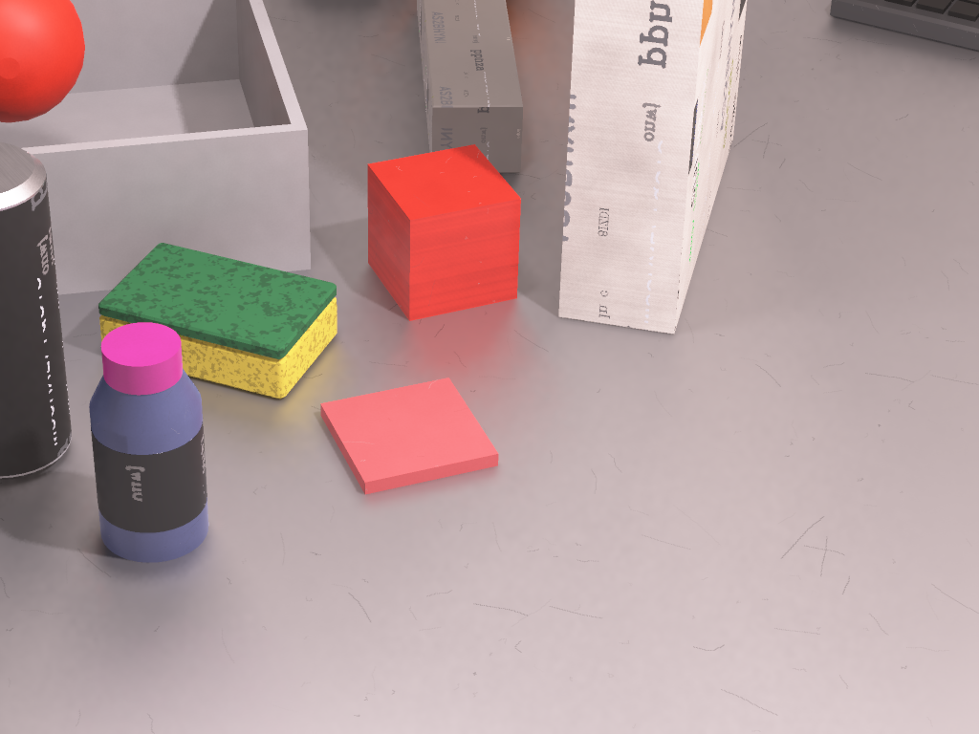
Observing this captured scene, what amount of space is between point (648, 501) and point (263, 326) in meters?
0.186

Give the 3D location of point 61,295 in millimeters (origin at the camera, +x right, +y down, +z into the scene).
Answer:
(-198, -33, 1039)

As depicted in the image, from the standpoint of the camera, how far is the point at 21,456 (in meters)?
0.914

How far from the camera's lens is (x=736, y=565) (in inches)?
35.05

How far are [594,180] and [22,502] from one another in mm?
284

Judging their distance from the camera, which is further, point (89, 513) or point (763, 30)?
point (763, 30)

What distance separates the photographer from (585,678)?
83.4 cm

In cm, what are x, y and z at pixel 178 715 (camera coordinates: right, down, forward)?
(-11.3, 12.6, 81.2)

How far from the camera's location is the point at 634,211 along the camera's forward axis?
99.4 cm

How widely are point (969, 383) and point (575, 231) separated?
0.189 m

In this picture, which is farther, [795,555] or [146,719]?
[795,555]

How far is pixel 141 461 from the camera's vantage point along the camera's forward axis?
2.800 ft

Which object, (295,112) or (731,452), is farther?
(295,112)

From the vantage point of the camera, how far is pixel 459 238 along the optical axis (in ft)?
3.329

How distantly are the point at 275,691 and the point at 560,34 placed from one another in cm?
56.1

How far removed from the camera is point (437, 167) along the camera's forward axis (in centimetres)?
103.8

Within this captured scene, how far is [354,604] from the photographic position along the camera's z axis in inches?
34.04
